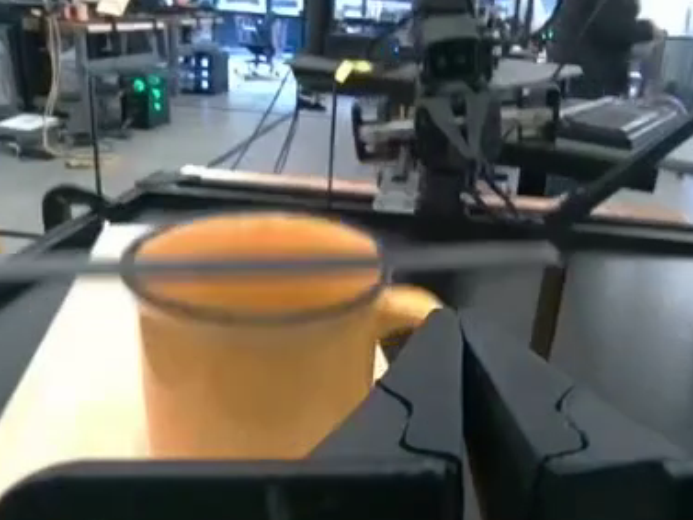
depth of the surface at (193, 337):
21.4cm
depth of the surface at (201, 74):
470.6cm
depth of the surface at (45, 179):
321.7cm
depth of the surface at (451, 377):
7.6cm
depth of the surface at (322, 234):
28.6cm
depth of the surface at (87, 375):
33.1cm
